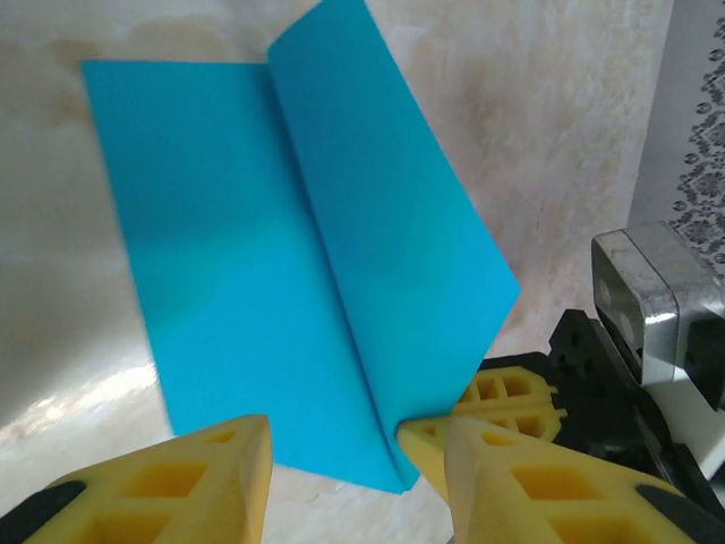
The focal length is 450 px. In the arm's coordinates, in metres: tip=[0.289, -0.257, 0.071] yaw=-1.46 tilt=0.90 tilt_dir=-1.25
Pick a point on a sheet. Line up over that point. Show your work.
Sheet: at (227, 272)
Going straight down, the gripper lands at: (207, 359)
Error right in the picture ≈ 0.009 m
Error up in the picture ≈ 0.024 m
Picture right, in the arm's axes = (cos(yaw), sin(yaw)) = (cos(-1.46), sin(-1.46)) = (0.111, -0.994)
Picture up, in the arm's axes = (-sin(yaw), cos(yaw)) = (0.994, 0.111)
Move = error right × picture right + error up × picture up = 0.009 × (0.111, -0.994) + 0.024 × (0.994, 0.111) = (0.025, -0.006) m
New position = tip + move = (0.289, -0.257) + (0.025, -0.006) = (0.314, -0.263) m
Distance to move = √(0.025² + (-0.006)²) = 0.026 m
Lined up already (within 0.02 m)? 0.026 ≥ 0.02, so no
